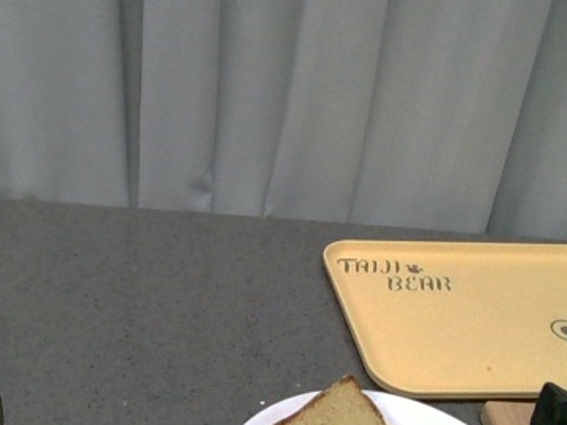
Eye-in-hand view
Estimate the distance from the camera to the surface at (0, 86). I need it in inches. 25.7
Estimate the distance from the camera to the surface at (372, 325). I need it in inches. 22.6
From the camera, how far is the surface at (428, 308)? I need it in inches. 24.1
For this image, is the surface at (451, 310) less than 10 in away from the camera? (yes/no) No.
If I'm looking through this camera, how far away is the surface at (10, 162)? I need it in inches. 27.3
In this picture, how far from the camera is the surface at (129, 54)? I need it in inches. 25.8
